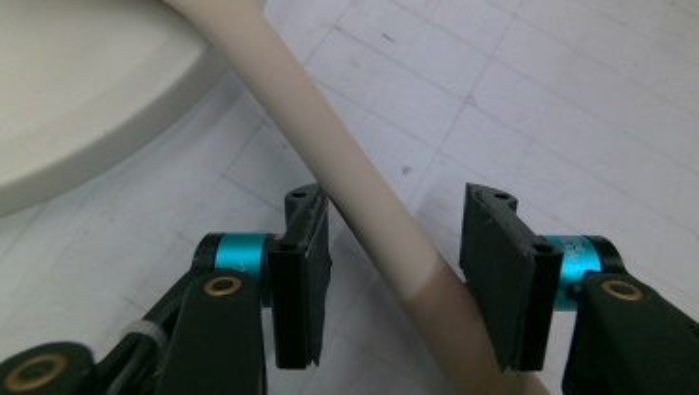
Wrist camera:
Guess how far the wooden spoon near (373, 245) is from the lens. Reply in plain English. About 3.3 inches from the camera.
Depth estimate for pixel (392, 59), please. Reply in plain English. I'd estimate 5.0 inches.
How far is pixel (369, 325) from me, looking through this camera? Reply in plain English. Approximately 4.2 inches.
